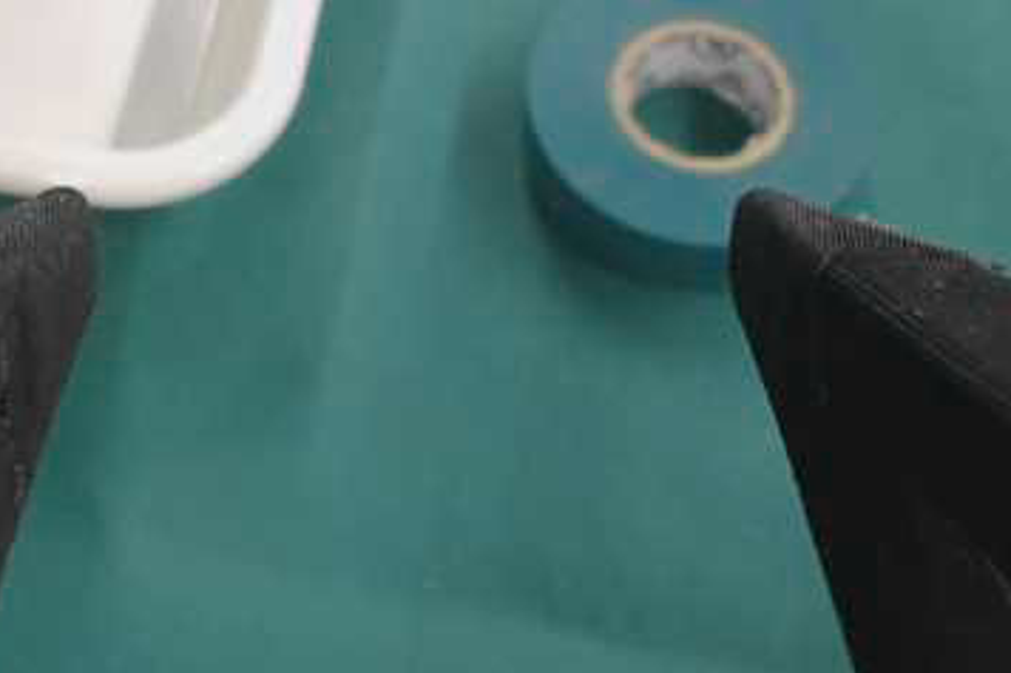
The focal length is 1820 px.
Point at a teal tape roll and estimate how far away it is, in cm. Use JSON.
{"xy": [646, 205], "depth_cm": 35.8}
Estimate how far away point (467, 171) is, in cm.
38.1
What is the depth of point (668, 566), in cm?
33.4
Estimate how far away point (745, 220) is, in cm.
16.2
